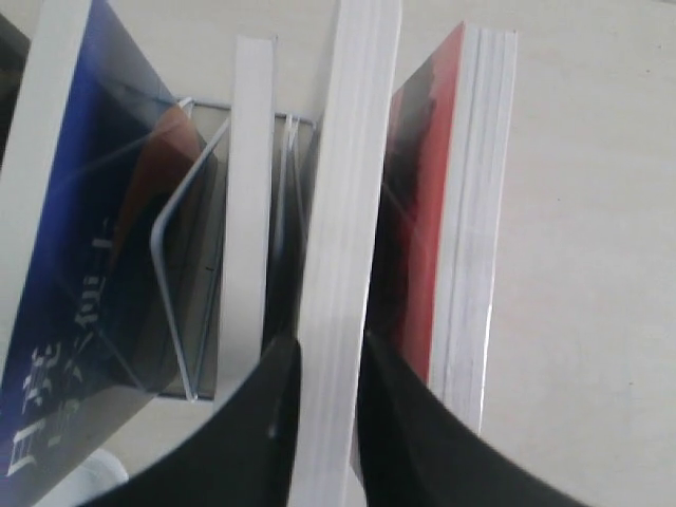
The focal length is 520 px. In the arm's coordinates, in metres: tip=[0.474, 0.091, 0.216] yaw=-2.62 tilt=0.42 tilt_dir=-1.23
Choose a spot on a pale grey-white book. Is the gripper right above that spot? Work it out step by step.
Pale grey-white book: pixel (354, 158)
Spot straight below the gripper: (329, 359)
Gap right in the picture ~ 0.006 m
Gap up in the picture ~ 0.052 m
Picture right, in the arm's axes = (cos(yaw), sin(yaw)) = (cos(-2.62), sin(-2.62)) = (-0.867, -0.498)
Picture up, in the arm's axes = (-sin(yaw), cos(yaw)) = (0.498, -0.867)
Move = gap right * picture right + gap up * picture up = 0.006 * (-0.867, -0.498) + 0.052 * (0.498, -0.867) = (0.021, -0.048) m
Goal = tip + move = (0.474, 0.091) + (0.021, -0.048) = (0.495, 0.043) m
Length of the move = sqrt(0.021**2 + (-0.048)**2) = 0.052 m
Lined up (within 0.02 m)? 0.052 >= 0.02, so no
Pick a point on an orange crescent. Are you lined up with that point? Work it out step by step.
Orange crescent: pixel (158, 151)
Spot straight below the gripper: (329, 359)
Gap right in the picture ~ -0.063 m
Gap up in the picture ~ 0.069 m
Picture right, in the arm's axes = (cos(yaw), sin(yaw)) = (cos(-2.62), sin(-2.62)) = (-0.867, -0.498)
Picture up, in the arm's axes = (-sin(yaw), cos(yaw)) = (0.498, -0.867)
Move = gap right * picture right + gap up * picture up = -0.063 * (-0.867, -0.498) + 0.069 * (0.498, -0.867) = (0.089, -0.028) m
Goal = tip + move = (0.474, 0.091) + (0.089, -0.028) = (0.563, 0.063) m
Length of the move = sqrt(0.089**2 + (-0.028)**2) = 0.093 m
Lined up (within 0.02 m)? 0.093 >= 0.02, so no
